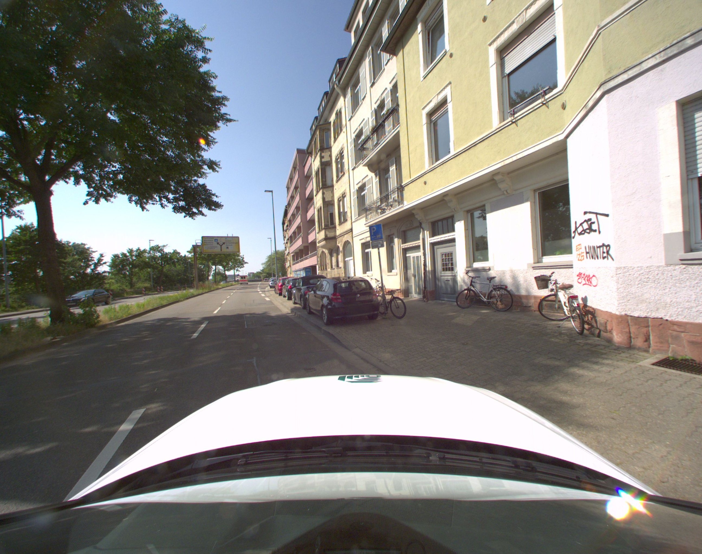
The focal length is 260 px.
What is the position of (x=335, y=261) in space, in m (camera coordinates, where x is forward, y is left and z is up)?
(22.95, 1.77, 1.20)

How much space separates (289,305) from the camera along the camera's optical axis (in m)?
13.9

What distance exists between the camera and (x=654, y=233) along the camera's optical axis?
12.5 feet

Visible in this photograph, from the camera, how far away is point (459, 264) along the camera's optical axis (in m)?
9.74

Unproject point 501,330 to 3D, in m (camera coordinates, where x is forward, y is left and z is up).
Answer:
(5.61, -3.12, -1.17)

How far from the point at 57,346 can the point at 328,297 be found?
24.0 feet

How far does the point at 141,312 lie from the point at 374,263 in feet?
41.5

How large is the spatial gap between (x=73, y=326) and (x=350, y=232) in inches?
567

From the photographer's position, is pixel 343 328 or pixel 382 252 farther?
pixel 382 252

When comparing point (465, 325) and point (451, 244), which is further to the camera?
point (451, 244)

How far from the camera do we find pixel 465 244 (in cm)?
949

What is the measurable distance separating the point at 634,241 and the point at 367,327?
17.7 ft

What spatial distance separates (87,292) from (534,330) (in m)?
14.0

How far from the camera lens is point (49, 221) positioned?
9036mm

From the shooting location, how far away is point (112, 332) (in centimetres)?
882

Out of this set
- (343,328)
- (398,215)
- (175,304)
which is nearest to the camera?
(343,328)

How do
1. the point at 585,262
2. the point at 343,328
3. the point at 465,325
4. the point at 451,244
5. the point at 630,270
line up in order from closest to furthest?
the point at 630,270, the point at 585,262, the point at 465,325, the point at 343,328, the point at 451,244

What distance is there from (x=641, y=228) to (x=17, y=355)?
488 inches

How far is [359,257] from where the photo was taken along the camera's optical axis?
17873mm

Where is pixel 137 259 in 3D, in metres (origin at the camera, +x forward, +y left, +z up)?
(45.81, 38.08, 2.79)

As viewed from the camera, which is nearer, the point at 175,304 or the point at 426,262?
the point at 426,262

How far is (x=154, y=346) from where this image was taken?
645 cm

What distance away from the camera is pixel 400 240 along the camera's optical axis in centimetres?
1337
